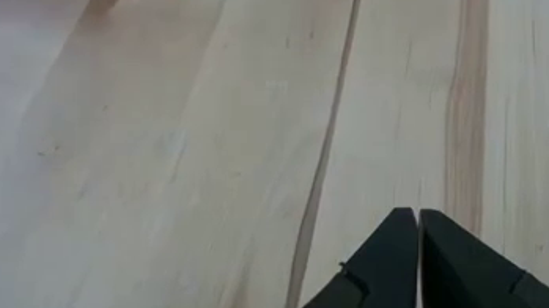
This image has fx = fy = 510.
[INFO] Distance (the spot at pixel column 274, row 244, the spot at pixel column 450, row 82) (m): 0.07
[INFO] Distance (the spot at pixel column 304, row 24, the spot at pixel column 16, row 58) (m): 0.09
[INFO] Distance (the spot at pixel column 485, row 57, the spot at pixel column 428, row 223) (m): 0.09
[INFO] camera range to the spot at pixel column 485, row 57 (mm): 155
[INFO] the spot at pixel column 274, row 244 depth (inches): 5
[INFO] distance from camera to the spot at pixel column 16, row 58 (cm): 17
